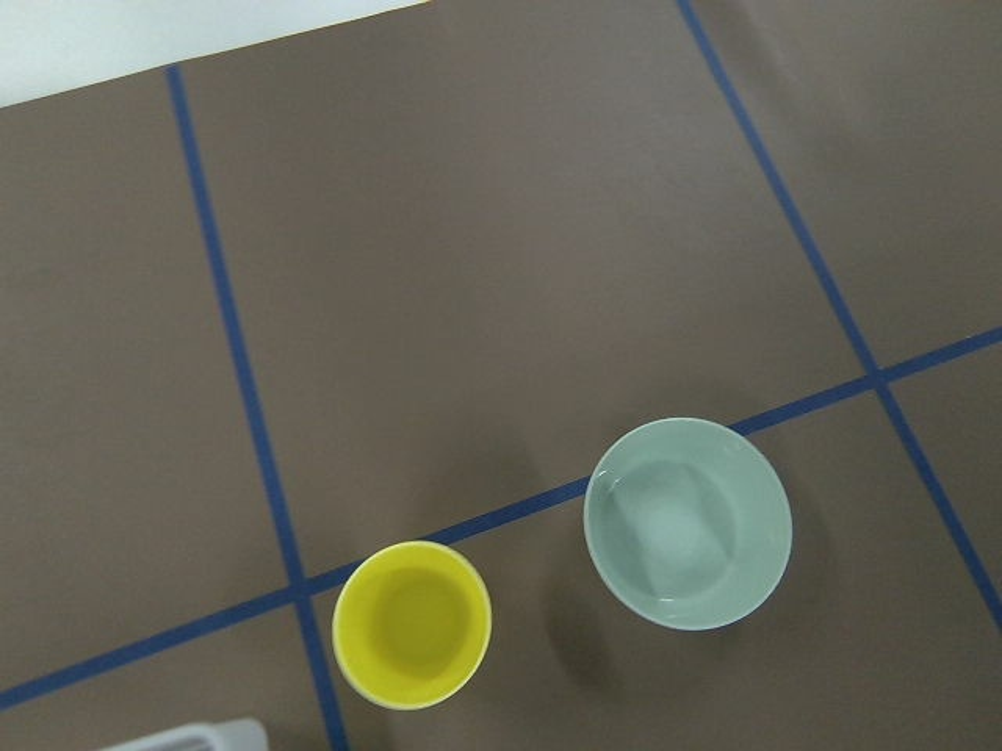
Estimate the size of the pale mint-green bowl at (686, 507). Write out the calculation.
True size ≈ 12.2 cm
Edges: (688, 418), (688, 629)
Size in pixels = 629 - 418 = 211 px
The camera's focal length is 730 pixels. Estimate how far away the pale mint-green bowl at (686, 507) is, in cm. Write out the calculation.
Depth = focal length · true size / size in pixels = 730 · 12.2 / 211 = 42.2 cm
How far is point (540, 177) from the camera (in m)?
0.529
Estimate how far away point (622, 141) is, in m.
0.541
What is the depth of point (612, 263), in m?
0.509
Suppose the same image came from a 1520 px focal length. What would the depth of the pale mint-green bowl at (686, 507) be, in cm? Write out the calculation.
Depth = focal length · true size / size in pixels = 1520 · 12.2 / 211 = 87.9 cm
